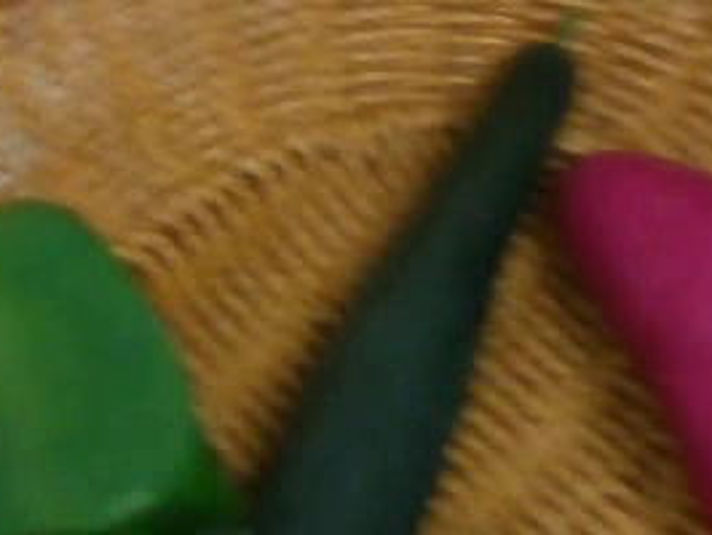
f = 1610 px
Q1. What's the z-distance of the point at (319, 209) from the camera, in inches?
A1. From the viewpoint of this photo, the point at (319, 209) is 14.8 in away.

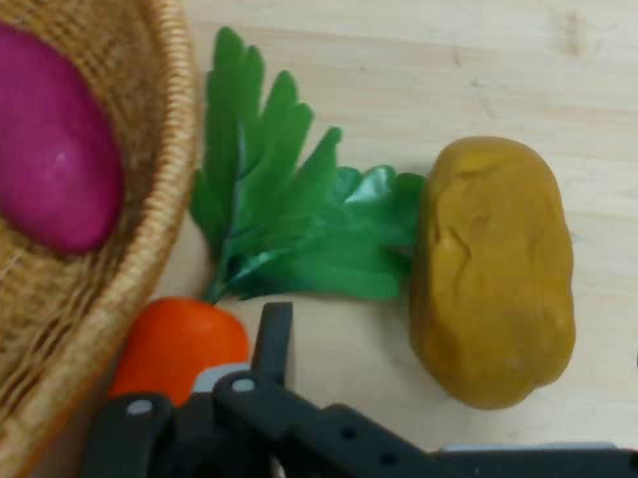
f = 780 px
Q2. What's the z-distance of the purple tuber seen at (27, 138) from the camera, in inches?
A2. From the viewpoint of this photo, the purple tuber seen at (27, 138) is 10.0 in away.

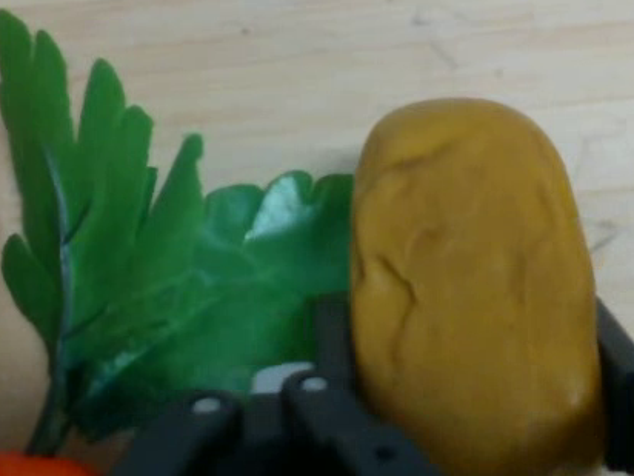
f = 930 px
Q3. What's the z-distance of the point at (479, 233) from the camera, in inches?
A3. From the viewpoint of this photo, the point at (479, 233) is 6.6 in away.

